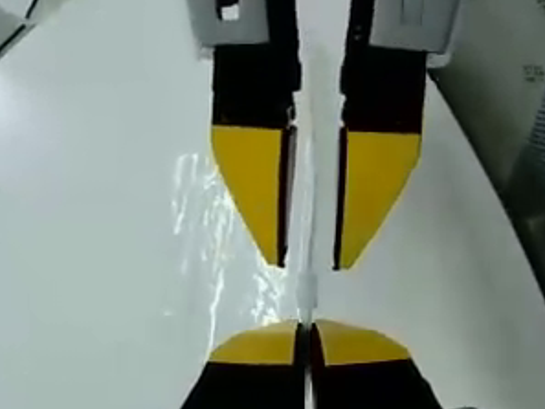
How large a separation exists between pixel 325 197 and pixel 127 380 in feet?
0.704

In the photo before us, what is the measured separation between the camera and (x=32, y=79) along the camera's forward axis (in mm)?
572

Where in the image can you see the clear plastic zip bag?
(305, 292)

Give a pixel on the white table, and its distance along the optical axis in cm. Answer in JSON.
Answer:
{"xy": [70, 250], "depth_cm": 35.6}

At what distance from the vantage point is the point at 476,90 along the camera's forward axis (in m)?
0.249

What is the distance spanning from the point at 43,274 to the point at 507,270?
417 millimetres

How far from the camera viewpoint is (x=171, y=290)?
0.291m

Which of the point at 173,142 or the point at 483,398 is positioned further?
the point at 173,142

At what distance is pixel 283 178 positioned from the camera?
0.367 feet

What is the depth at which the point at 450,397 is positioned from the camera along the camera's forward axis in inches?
7.39

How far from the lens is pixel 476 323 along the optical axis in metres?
0.197

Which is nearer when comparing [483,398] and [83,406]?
[483,398]

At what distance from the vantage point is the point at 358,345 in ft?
0.311

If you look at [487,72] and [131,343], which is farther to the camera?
[131,343]

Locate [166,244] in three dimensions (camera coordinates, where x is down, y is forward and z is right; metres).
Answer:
(0.034, 0.309, -0.086)

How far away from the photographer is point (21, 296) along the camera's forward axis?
14.45 inches

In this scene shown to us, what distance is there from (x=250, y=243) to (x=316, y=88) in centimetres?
13.4

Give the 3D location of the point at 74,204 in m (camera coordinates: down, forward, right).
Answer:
(0.007, 0.380, -0.212)

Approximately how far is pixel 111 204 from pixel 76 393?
0.611 feet
